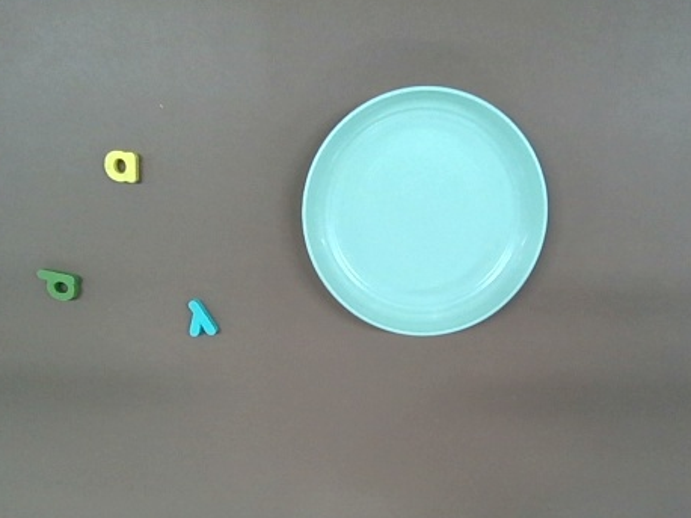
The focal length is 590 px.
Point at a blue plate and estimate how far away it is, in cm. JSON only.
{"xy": [426, 197], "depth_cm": 48.8}
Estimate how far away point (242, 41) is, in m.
0.453
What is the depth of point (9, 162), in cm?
47.8
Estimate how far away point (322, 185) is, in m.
0.471
